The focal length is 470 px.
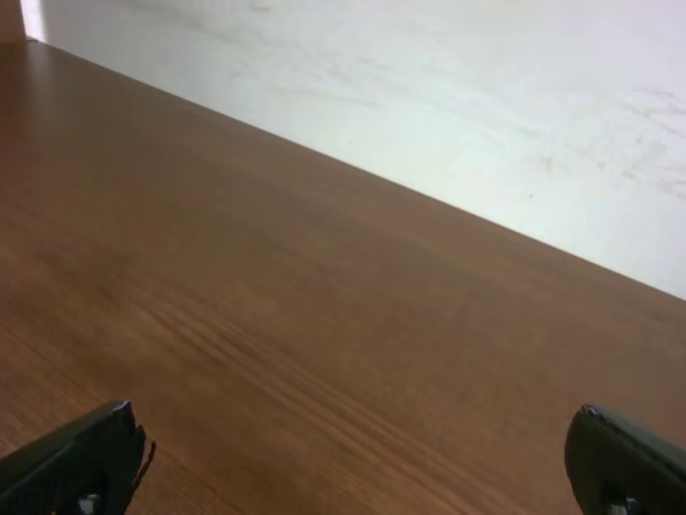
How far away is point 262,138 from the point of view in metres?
0.719

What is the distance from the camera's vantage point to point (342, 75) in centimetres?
64.4

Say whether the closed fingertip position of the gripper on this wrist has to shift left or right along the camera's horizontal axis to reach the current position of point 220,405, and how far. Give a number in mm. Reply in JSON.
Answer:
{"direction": "left", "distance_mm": 80}

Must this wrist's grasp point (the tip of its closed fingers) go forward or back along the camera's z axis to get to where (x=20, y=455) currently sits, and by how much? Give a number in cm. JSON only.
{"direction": "back", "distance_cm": 2.6}

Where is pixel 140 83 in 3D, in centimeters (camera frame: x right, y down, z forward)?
(-35.9, -30.9, 82.7)

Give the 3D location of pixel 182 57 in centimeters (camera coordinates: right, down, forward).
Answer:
(-26.6, -33.0, 76.9)

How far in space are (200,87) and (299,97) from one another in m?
0.197

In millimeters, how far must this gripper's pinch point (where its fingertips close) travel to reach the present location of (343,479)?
202

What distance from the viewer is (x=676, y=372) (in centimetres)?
42.1

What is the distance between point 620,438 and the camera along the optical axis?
7.7 cm

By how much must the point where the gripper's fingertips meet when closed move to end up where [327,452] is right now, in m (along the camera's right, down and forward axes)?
(-0.011, 0.086, 0.191)

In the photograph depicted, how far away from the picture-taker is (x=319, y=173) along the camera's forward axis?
64.4 cm

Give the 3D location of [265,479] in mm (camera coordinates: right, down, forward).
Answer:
(-44, 126, 263)

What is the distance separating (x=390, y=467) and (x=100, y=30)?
897mm

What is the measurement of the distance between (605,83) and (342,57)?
0.330 meters

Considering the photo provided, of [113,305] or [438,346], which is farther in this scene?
[438,346]

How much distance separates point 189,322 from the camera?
1.168ft

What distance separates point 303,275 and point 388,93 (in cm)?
31.7

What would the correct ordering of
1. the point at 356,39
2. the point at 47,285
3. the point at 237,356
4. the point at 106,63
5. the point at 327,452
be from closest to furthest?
the point at 327,452, the point at 237,356, the point at 47,285, the point at 356,39, the point at 106,63

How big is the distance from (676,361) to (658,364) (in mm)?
27

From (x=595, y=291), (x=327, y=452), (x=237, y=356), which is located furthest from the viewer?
(x=595, y=291)

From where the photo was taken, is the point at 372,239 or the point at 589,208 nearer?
the point at 372,239

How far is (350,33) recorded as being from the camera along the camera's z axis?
0.616 metres

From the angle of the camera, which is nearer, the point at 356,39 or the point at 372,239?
the point at 372,239

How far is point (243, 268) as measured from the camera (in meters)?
0.428

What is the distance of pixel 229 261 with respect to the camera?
17.11 inches

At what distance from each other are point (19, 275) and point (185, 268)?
0.403 feet
